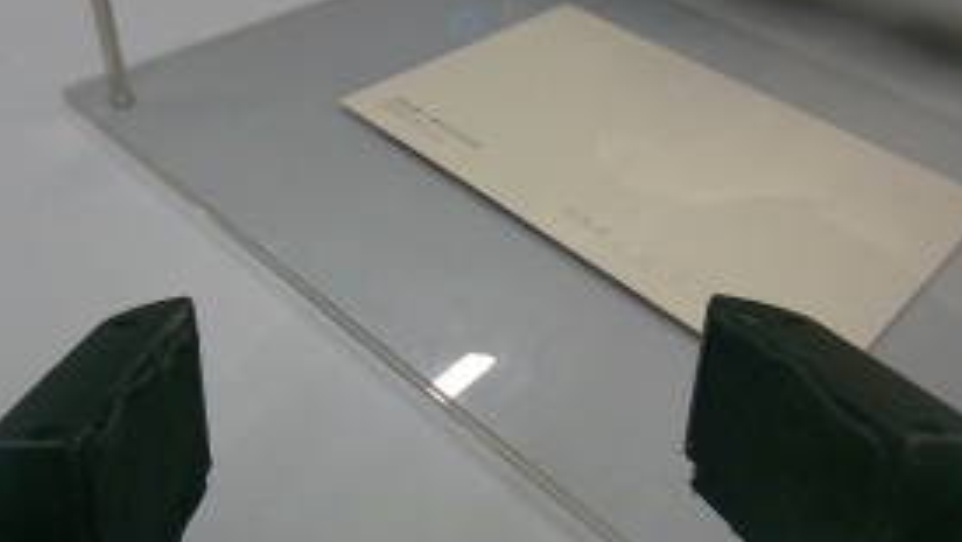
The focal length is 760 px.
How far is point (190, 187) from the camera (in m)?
0.24
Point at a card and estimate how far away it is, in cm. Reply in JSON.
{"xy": [690, 173], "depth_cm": 25.6}
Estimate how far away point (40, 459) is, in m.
0.07
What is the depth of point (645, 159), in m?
0.26
